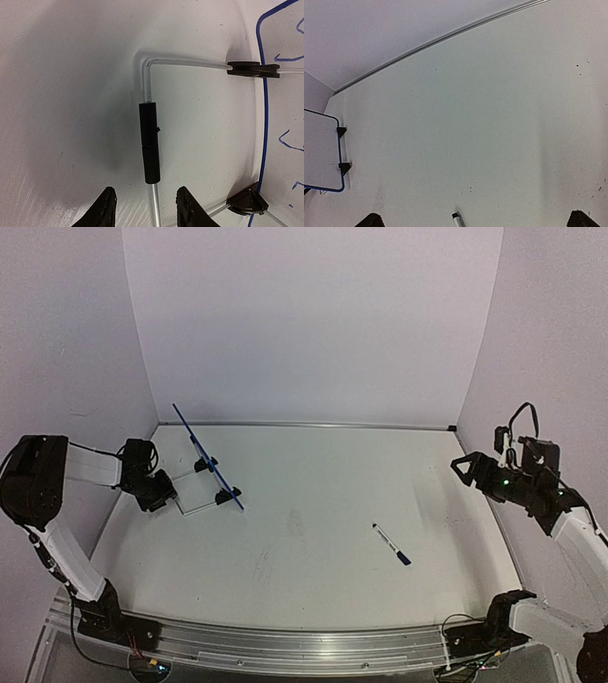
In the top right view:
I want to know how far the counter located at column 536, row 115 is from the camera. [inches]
13.7 inches

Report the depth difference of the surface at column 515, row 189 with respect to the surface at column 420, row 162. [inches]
-5.1 inches

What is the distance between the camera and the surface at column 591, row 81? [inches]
12.4 inches

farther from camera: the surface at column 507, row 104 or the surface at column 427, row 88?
the surface at column 427, row 88

